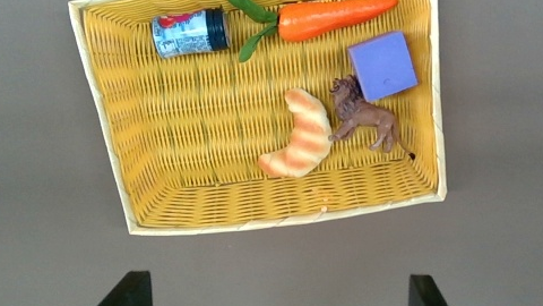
In actual dimensions, is the yellow basket seen at (x=189, y=121) or the purple cube seen at (x=380, y=59) shorter in length?
(A) the purple cube (B) the yellow basket

A

In the image, going from the striped croissant to the purple cube seen at (x=380, y=59), is the direction up or down?
(A) up (B) down

A

The purple cube seen at (x=380, y=59): which way does the yellow basket seen at (x=189, y=121) have to move to get there, right or left?
(A) right (B) left

A

